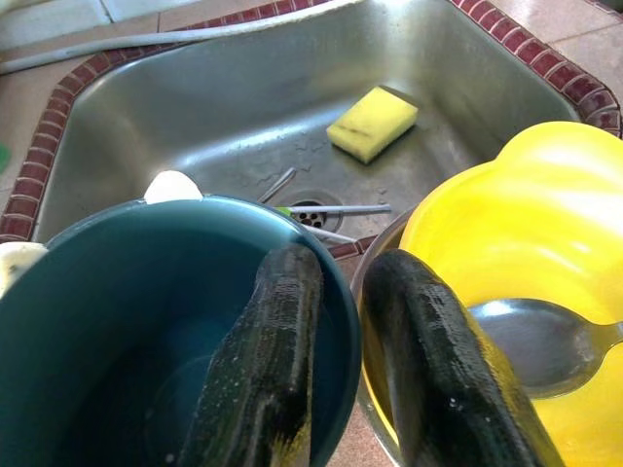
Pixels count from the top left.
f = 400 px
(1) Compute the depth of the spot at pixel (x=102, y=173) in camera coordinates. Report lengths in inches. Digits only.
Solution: 15.5
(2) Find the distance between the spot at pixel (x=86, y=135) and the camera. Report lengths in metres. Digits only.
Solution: 0.384
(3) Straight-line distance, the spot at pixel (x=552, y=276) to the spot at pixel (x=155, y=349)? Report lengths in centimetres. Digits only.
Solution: 16.6
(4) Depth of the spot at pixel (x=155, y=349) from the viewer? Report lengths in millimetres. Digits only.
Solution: 158
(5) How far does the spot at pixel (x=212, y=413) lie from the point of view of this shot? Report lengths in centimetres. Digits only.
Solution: 5.5
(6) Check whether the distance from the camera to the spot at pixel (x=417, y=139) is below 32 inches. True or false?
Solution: True.
